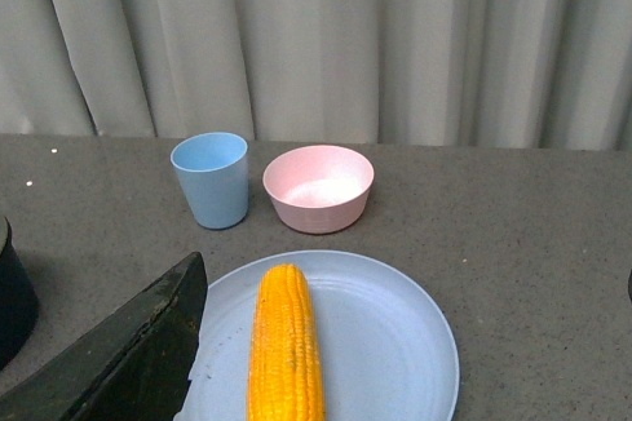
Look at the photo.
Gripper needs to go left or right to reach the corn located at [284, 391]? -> Left, that's it.
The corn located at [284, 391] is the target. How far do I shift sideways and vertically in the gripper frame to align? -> It's 6.0 cm to the left and 23.1 cm down.
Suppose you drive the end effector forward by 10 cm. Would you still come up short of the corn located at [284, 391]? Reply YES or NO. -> YES
